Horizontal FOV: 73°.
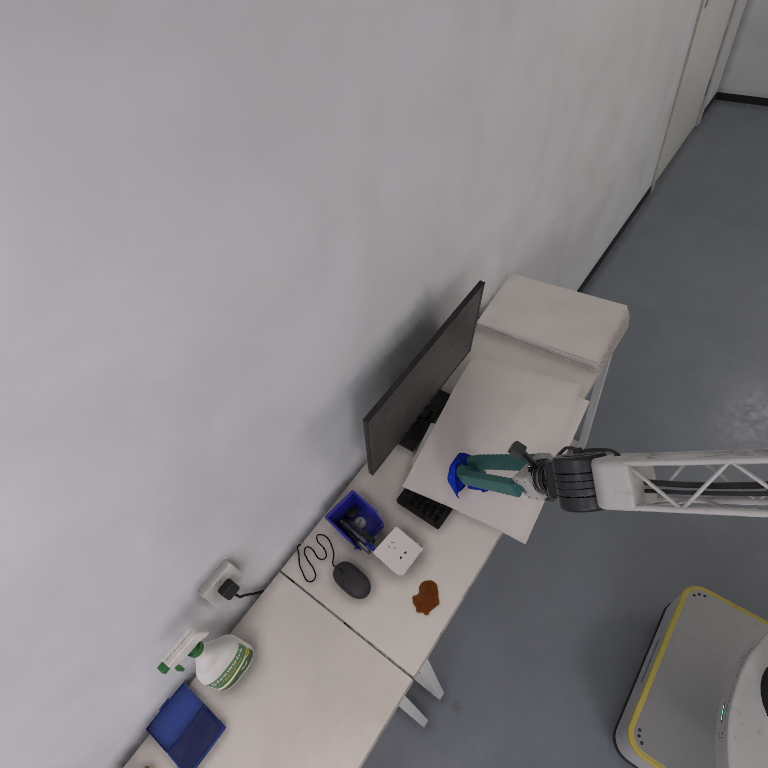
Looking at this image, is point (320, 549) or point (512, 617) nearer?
point (320, 549)

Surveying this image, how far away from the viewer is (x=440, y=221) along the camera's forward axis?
1.286 meters

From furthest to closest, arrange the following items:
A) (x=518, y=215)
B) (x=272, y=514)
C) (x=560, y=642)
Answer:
(x=560, y=642) > (x=518, y=215) > (x=272, y=514)

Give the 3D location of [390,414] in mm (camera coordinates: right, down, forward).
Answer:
(16, 73, 1233)

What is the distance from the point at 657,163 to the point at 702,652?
2664 mm

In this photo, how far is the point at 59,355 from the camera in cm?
65.6

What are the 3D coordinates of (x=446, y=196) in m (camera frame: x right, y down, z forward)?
(0.153, -0.458, 1.261)

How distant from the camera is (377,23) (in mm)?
860

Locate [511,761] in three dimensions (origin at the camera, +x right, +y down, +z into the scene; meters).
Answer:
(0.396, 1.173, 1.604)

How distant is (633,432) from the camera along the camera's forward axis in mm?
2214

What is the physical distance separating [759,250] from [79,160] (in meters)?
3.209

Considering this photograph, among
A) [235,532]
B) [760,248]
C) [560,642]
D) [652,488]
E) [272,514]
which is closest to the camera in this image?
[652,488]

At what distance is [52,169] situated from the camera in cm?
56.7

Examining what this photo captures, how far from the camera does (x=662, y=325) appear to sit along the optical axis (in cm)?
253.7

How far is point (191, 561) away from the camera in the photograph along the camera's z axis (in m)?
1.035

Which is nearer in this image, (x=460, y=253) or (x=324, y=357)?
(x=324, y=357)

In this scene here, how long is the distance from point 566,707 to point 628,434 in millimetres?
1093

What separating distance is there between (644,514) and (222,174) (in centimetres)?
194.1

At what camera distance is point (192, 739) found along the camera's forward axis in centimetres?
110.5

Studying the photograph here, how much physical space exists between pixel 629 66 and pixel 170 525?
221.4 centimetres

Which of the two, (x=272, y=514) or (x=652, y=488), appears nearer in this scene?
(x=652, y=488)

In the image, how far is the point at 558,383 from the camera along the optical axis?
1.523m

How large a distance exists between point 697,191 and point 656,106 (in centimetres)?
84.8
